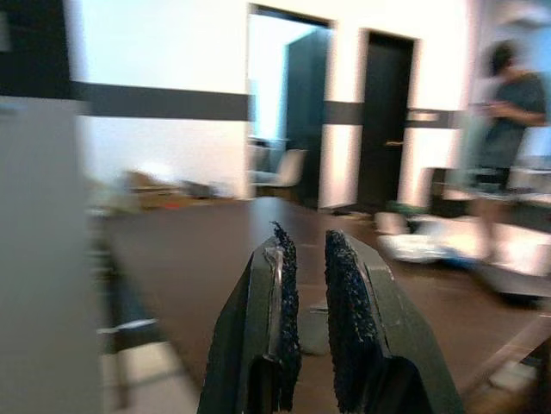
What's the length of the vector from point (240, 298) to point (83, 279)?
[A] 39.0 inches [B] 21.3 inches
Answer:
[A]
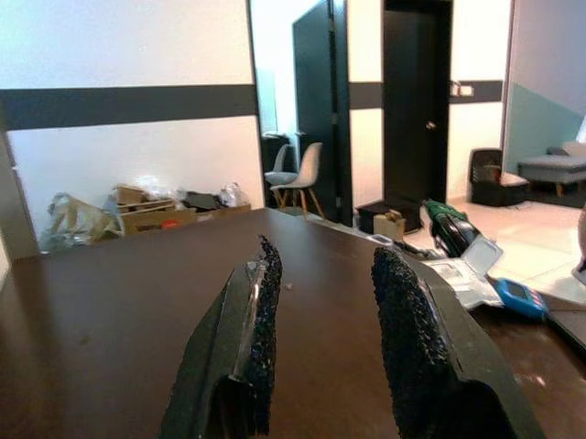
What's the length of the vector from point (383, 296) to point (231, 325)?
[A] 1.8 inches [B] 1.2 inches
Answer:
[A]
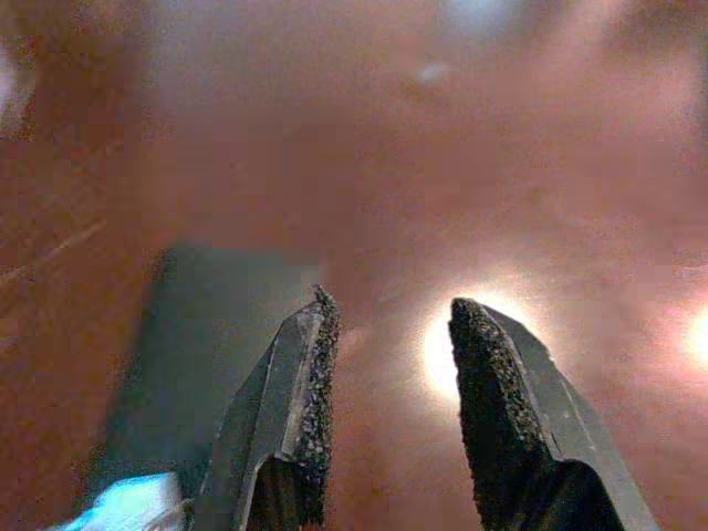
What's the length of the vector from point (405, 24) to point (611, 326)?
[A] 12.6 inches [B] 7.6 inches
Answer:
[B]
